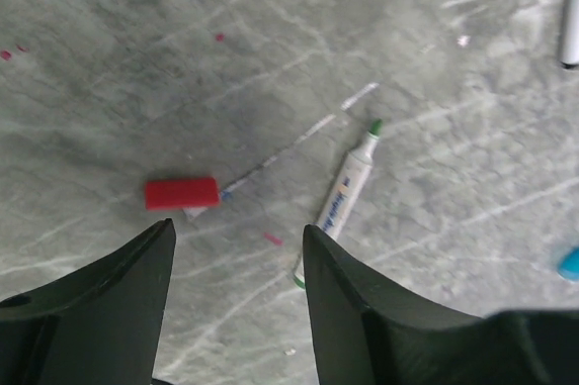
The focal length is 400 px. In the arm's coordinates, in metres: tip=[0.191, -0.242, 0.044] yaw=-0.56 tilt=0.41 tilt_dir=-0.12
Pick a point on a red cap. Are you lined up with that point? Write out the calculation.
Red cap: pixel (181, 192)
Going straight down, the gripper lands at: (213, 179)
Offset right in the image ≈ -0.015 m
Offset up in the image ≈ -0.001 m
Image right, in the arm's axes = (cos(yaw), sin(yaw)) = (cos(-0.56), sin(-0.56)) = (0.847, -0.531)
Image up, in the arm's axes = (-sin(yaw), cos(yaw)) = (0.531, 0.847)
Move = offset right × image right + offset up × image up = -0.015 × (0.847, -0.531) + (-0.001) × (0.531, 0.847) = (-0.013, 0.007) m
Target = tip + move = (0.191, -0.242) + (-0.013, 0.007) = (0.178, -0.235) m
Length of the move = √((-0.013)² + 0.007²) = 0.015 m
Lined up (within 0.02 m)? 0.015 < 0.02, so yes
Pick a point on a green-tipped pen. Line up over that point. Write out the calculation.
Green-tipped pen: pixel (341, 203)
Going straight down, the gripper lands at: (213, 179)
Offset right in the image ≈ 0.062 m
Offset up in the image ≈ -0.026 m
Image right, in the arm's axes = (cos(yaw), sin(yaw)) = (cos(-0.56), sin(-0.56)) = (0.847, -0.531)
Image up, in the arm's axes = (-sin(yaw), cos(yaw)) = (0.531, 0.847)
Move = offset right × image right + offset up × image up = 0.062 × (0.847, -0.531) + (-0.026) × (0.531, 0.847) = (0.039, -0.055) m
Target = tip + move = (0.191, -0.242) + (0.039, -0.055) = (0.230, -0.297) m
Length of the move = √(0.039² + (-0.055)²) = 0.067 m
Lined up to begin with (within 0.02 m)? 0.067 ≥ 0.02, so no
